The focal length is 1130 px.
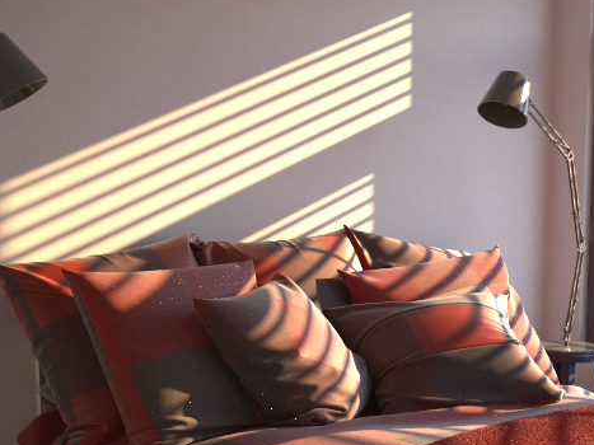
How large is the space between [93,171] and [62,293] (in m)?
0.56

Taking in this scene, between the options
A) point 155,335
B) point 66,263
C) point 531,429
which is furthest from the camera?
point 66,263

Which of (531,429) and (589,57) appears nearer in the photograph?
(531,429)

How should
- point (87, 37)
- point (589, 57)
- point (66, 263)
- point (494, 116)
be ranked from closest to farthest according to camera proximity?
1. point (66, 263)
2. point (87, 37)
3. point (494, 116)
4. point (589, 57)

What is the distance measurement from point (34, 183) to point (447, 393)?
1.49 m

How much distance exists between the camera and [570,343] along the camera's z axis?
4.75 metres

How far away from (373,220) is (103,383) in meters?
1.58

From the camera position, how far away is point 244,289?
3.68m

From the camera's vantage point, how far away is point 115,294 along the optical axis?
327 cm

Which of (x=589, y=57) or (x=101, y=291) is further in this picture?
(x=589, y=57)

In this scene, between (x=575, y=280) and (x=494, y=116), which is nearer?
(x=494, y=116)

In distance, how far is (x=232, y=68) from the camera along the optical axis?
4.15 m

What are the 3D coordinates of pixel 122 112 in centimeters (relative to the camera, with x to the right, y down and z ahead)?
(-58, -37, 390)

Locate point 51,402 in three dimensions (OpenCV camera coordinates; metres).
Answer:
(-0.80, 0.59, 3.67)

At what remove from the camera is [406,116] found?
15.2 feet

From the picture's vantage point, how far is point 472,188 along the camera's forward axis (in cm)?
489

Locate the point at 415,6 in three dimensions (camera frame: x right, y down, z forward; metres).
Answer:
(0.48, -0.87, 4.64)

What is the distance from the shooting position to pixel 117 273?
11.0ft

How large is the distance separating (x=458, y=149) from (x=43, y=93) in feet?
6.09

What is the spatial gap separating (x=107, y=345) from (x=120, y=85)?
3.42 ft

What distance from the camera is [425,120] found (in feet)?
15.5

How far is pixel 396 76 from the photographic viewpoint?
4.60m

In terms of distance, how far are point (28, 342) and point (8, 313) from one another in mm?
121
